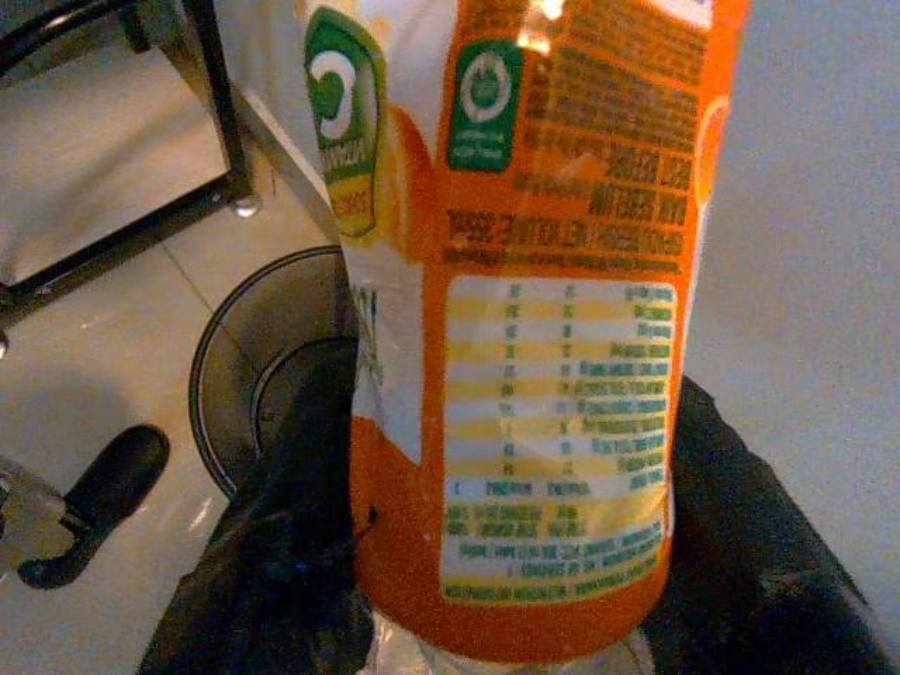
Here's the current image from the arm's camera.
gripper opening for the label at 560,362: 2.4 cm.
